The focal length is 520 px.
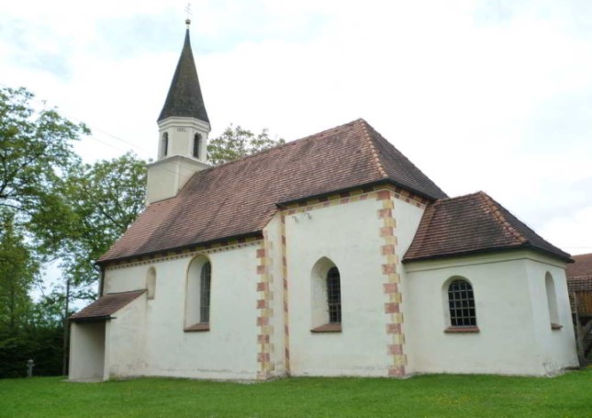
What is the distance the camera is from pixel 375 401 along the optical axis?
35.5 ft

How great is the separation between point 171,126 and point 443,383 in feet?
64.0

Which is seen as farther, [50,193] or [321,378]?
[50,193]

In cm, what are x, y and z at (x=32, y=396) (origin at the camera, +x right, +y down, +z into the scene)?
(-793, 564, 1554)

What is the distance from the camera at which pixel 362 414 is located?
31.1ft

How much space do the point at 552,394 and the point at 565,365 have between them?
571 centimetres

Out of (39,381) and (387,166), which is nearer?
(387,166)

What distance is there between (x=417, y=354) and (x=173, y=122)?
1779cm

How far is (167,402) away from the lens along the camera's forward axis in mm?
12477

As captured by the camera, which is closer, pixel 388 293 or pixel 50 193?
pixel 388 293

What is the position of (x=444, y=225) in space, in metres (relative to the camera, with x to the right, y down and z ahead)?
(4.82, 0.54, 16.73)

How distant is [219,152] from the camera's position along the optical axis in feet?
112

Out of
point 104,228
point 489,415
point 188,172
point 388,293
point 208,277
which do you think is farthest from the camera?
point 104,228

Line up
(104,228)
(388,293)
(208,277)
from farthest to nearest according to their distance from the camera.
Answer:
(104,228) → (208,277) → (388,293)

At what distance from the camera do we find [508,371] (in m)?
14.0

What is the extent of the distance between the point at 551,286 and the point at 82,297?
27.9 meters

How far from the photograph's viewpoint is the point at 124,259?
22.8 meters

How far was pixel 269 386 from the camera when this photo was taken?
14.8 metres

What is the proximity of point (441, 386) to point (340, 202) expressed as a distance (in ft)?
21.5

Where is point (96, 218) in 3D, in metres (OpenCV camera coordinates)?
(-12.68, 0.58, 32.84)

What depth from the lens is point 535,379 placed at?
12984 millimetres

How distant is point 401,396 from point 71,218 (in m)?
14.8

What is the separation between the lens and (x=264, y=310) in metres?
16.8
